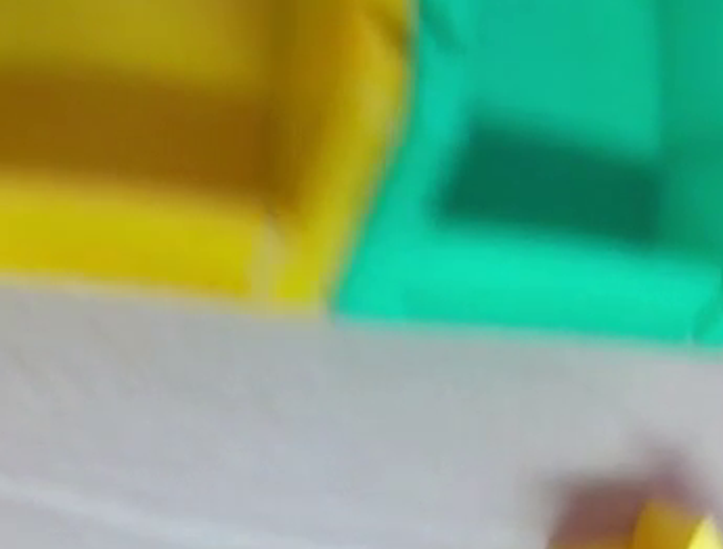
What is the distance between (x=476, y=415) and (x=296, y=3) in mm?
123

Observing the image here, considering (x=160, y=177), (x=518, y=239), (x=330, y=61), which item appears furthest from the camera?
(x=160, y=177)

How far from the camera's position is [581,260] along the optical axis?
20.6 centimetres

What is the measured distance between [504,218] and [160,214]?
106 millimetres

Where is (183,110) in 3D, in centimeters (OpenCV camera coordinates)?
(-4.5, -4.3, 22.3)

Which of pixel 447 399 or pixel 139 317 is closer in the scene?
pixel 139 317

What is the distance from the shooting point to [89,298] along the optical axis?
0.725 feet

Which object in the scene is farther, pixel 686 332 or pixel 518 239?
pixel 686 332

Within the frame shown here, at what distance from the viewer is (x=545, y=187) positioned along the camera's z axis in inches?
9.86

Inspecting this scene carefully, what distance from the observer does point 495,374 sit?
25.1cm

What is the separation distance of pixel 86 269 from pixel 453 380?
10.9 centimetres

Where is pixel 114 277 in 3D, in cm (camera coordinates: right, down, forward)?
(-5.4, 0.1, 19.1)

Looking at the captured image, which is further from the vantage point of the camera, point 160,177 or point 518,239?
point 160,177

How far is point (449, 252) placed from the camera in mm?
197

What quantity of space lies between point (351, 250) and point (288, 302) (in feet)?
0.076

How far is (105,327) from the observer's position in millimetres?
222

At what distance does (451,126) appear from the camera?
0.531 feet

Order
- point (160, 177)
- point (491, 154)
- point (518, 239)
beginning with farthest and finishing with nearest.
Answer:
point (491, 154) → point (160, 177) → point (518, 239)

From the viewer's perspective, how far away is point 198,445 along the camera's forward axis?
229mm

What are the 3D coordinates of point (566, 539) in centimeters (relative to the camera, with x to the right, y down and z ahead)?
(6.6, 8.0, 25.9)

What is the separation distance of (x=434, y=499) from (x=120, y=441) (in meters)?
0.090

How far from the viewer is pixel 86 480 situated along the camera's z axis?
0.222m

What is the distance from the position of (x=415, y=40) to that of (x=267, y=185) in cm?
7.9
